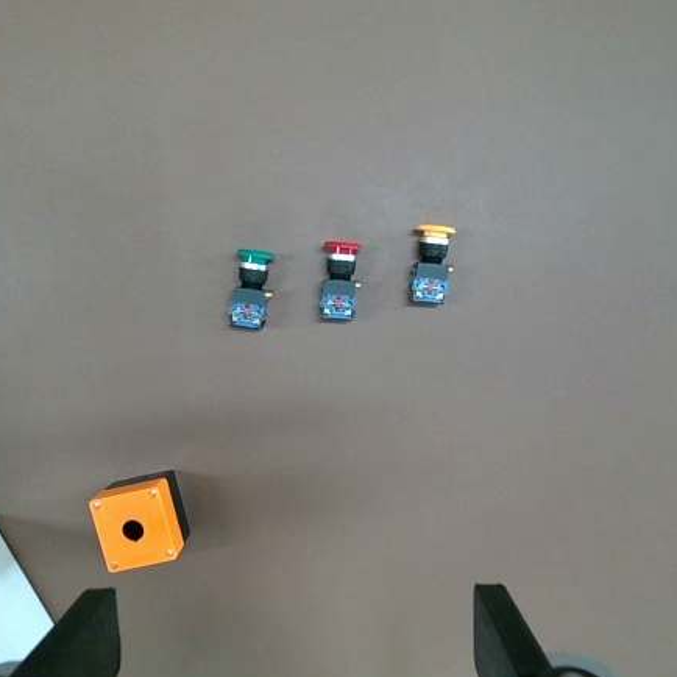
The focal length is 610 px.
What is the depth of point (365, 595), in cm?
67.8
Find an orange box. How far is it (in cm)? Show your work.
Position in the image: (139, 515)
Opposite edges: (129, 479), (151, 564)
Span in the image = sqrt((151 - 129)^2 + (564 - 479)^2) = 88 px
Actual span: about 8.9 cm
Depth = focal length * actual span / span in the image = 610 * 8.9 / 88 = 61.7 cm
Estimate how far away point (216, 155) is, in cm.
61.2
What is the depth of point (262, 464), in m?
0.657
